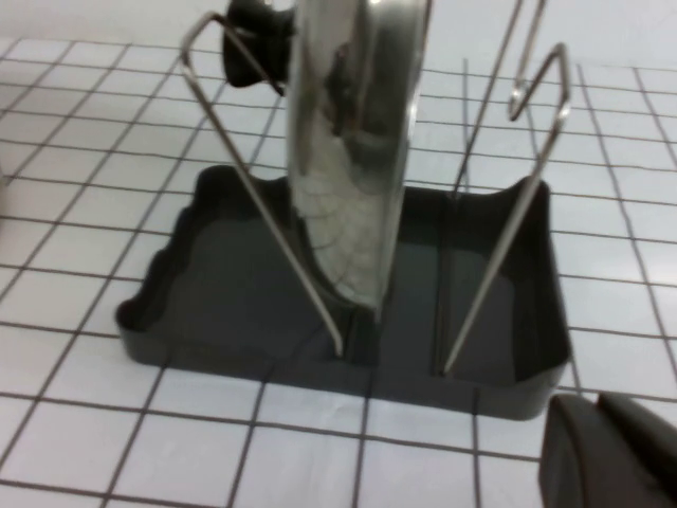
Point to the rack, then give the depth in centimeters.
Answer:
[213, 307], 34.4 centimeters

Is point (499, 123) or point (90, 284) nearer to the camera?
point (90, 284)

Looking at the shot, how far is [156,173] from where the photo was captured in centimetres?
43.2

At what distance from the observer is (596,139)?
0.48 metres

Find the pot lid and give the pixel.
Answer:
[349, 159]

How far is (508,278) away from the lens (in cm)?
36.5

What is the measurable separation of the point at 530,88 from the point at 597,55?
90mm

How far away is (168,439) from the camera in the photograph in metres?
0.29

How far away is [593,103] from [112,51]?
0.41 meters

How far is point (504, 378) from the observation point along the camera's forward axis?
0.32 meters

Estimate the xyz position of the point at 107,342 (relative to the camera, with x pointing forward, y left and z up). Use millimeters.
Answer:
(327, 116, -38)

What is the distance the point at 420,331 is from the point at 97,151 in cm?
26.4

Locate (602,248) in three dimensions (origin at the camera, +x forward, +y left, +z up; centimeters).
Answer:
(39.6, -16.3, 1.2)

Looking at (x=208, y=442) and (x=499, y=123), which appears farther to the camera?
(x=499, y=123)

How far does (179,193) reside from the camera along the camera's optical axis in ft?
1.37

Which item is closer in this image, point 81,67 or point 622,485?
point 622,485

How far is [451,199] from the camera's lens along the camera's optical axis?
0.39 meters

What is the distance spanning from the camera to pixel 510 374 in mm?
317

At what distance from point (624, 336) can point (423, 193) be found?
0.452 ft
